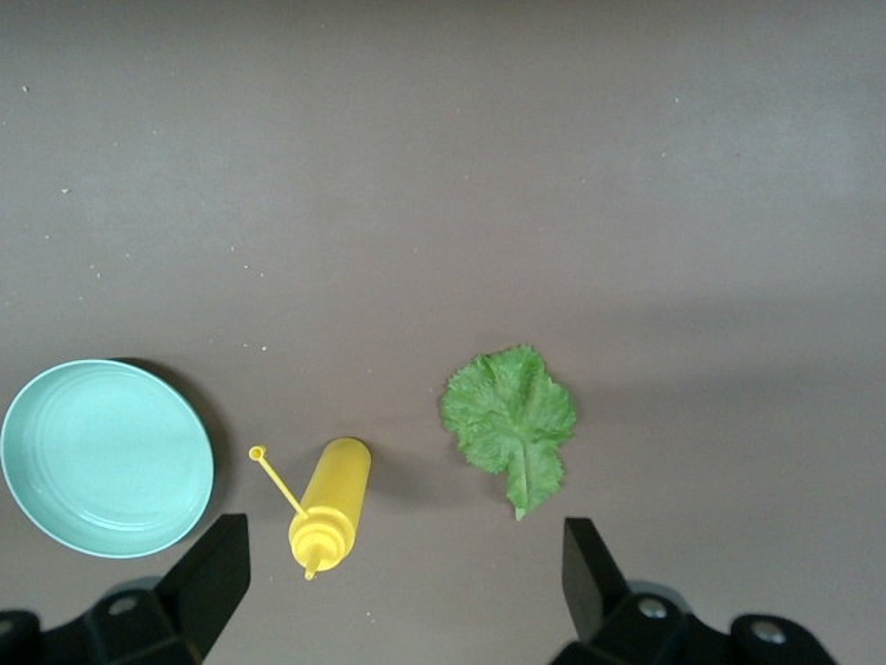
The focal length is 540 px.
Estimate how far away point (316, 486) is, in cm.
42.3
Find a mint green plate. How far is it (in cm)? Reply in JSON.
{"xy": [105, 450], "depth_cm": 51.7}
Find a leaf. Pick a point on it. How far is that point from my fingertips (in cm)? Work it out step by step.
Where the fingertips would meet: at (411, 529), depth ≈ 16.4 cm
Leaf: at (505, 409), depth ≈ 50.0 cm
Ahead = object depth - fingertip depth = 50.0 - 16.4 = 33.6 cm
Right of the fingertips ≈ 6.6 cm
Down from the fingertips ≈ 1.0 cm
Straight-line distance = √(ahead² + right² + down²) = √(33.6² + 6.6² + 1.0²) = 34.3 cm
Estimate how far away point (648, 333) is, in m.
0.496
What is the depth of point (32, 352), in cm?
50.6
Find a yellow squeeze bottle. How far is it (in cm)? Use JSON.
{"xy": [327, 513], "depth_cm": 38.4}
